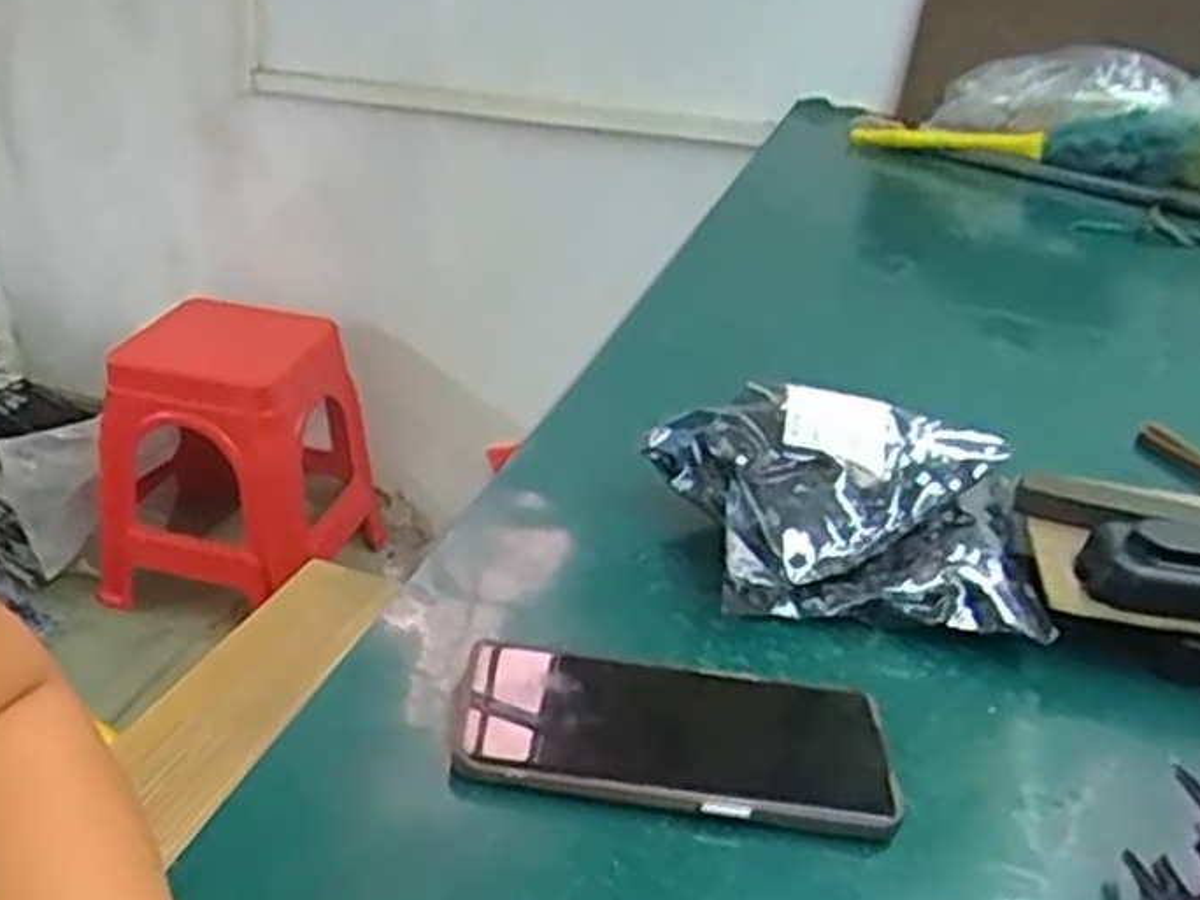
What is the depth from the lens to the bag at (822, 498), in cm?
52.8
